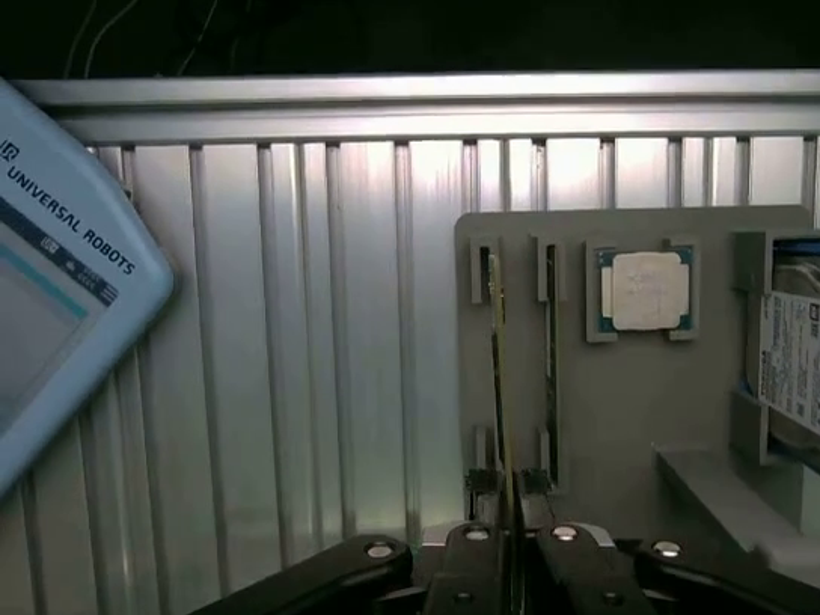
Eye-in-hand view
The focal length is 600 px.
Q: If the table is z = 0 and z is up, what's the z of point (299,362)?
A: 0.0 centimetres.
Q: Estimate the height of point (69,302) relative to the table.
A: 2.9 centimetres.
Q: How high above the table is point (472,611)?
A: 26.8 centimetres.
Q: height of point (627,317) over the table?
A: 2.3 centimetres.
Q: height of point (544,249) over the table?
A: 3.1 centimetres.
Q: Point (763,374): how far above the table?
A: 3.6 centimetres.
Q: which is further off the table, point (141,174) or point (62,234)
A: Point (62,234).
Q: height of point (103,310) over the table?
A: 3.0 centimetres.
